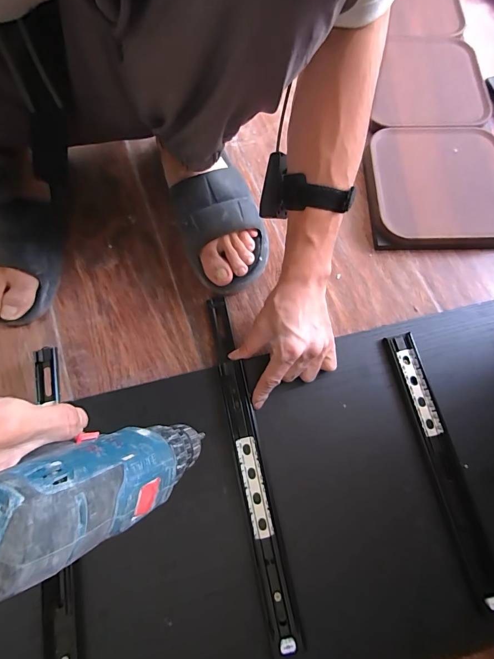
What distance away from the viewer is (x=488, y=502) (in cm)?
37.3

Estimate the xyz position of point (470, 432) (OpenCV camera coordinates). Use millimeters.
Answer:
(257, 116, 390)

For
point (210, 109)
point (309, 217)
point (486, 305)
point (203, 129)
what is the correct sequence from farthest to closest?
point (486, 305) → point (309, 217) → point (203, 129) → point (210, 109)

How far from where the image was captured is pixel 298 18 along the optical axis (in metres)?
0.140

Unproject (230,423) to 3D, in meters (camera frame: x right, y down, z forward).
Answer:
(-0.018, 0.106, 0.402)

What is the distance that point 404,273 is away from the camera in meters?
0.474

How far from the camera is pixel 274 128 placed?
1.747ft

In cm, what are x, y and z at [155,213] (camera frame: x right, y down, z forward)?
(-13.6, -17.4, 50.6)

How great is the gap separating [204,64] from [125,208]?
1.204 feet

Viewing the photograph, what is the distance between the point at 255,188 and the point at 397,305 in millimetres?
274

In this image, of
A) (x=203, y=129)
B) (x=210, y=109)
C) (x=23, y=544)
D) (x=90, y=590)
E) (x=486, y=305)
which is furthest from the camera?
(x=486, y=305)

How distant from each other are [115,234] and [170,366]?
0.701 ft

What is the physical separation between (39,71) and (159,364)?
12.66 inches

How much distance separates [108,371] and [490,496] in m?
0.468

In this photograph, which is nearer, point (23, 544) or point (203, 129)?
point (23, 544)

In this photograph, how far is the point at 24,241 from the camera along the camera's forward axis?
43.5cm

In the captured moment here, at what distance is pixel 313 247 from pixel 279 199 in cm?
7.4

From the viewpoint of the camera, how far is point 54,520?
0.150m

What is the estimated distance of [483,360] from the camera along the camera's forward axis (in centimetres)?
41.7

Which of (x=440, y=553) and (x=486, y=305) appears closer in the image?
(x=440, y=553)

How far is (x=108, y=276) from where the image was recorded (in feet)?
1.589

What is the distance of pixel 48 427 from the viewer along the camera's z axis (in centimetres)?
20.3

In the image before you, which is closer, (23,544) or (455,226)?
(23,544)
